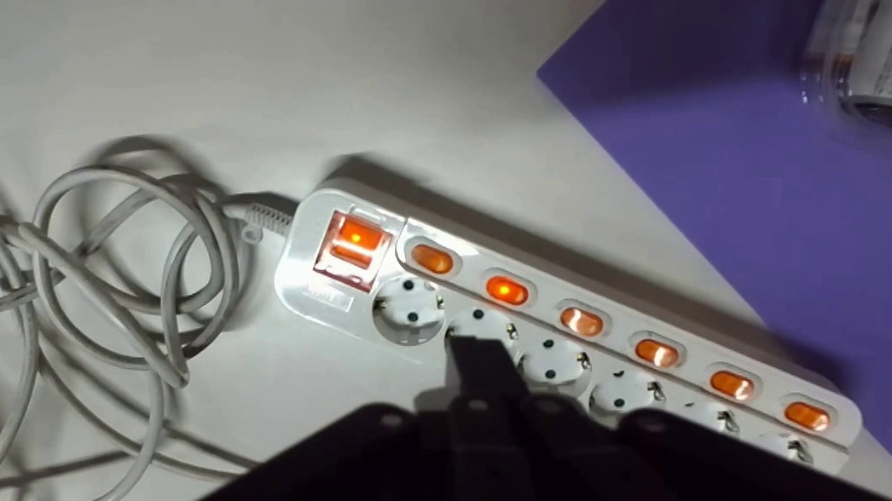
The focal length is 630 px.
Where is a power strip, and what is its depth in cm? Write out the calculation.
Position in the image: (545, 308)
Opposite edges: (290, 234), (846, 454)
Size in the image = √((846 − 290)² + (454 − 234)²) = 598 px
Physical size ≈ 31.1 cm
Distance from the camera = focal length × physical size / size in the image = 630 × 31.1 / 598 = 32.8 cm
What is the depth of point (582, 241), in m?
0.346
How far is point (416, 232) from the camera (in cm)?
32.2
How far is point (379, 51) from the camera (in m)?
0.327
